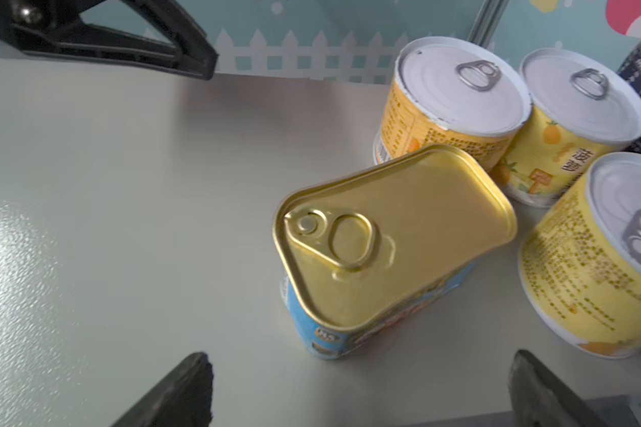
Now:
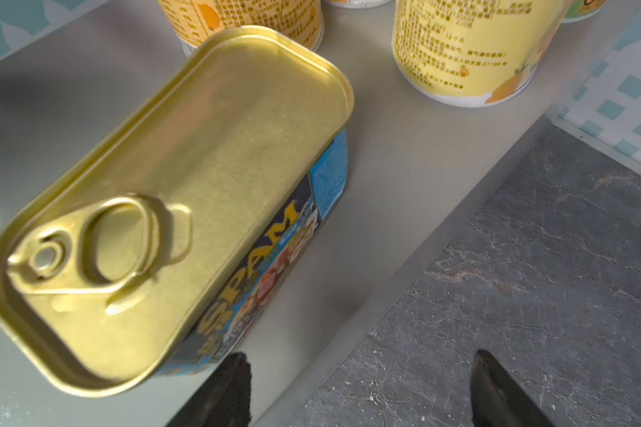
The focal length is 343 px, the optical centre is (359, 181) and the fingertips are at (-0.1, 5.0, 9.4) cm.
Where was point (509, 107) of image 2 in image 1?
[597, 364]
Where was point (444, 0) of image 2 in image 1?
[586, 251]
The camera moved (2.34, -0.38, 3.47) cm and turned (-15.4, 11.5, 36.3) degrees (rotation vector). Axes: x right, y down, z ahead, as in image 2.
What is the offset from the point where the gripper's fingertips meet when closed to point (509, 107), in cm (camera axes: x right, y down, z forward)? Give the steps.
In image 1: (597, 364)
Lens distortion: small, but non-square pixels can throw off triangulation
Depth ≈ 16.3 cm
Right of the camera ≈ 7.1 cm
Down from the camera ≈ -3.3 cm
Offset = (right, down, depth) - fingertips = (7.1, -3.3, 16.3) - (-0.1, 5.0, 9.4) = (7.2, -8.3, 6.9) cm
Is that point where the fingertips would close? no
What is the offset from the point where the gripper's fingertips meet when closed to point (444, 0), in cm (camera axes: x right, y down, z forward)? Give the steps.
In image 1: (586, 251)
Lens distortion: small, but non-square pixels can throw off triangulation
Depth ≈ 12.4 cm
Right of the camera ≈ 3.1 cm
Down from the camera ≈ -6.1 cm
Offset = (right, down, depth) - fingertips = (3.1, -6.1, 12.4) - (-0.1, 5.0, 9.4) = (3.2, -11.1, 3.0) cm
Is that point where the fingertips would close? no
